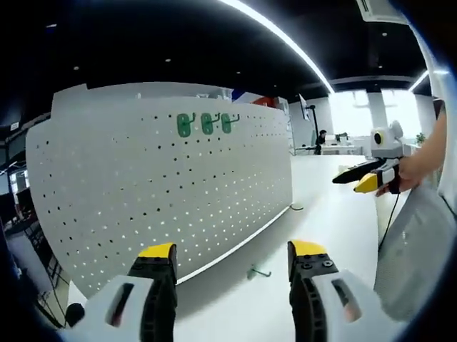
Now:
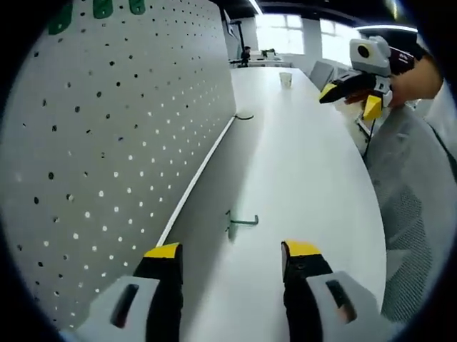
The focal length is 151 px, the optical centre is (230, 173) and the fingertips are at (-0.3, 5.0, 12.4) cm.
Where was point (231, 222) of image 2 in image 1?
[252, 270]
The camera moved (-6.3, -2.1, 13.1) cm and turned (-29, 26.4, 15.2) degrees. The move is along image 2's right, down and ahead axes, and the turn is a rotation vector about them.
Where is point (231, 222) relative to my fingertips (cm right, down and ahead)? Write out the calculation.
Match in image 1: (252, 270)
Lens distortion: too large to triangulate
Depth by eye: about 20.6 cm
Right of the camera = (x - centre x) * depth / focal length = (231 - 230) * 20.6 / 151 = 0.1 cm
Down from the camera = (y - centre y) * depth / focal length = (222 - 173) * 20.6 / 151 = 6.7 cm
From the fingertips = (right, down, depth) - fingertips = (0.1, 6.7, 20.6) - (-0.3, 5.0, 12.4) = (0.4, 1.7, 8.2) cm
Between the fingers? no
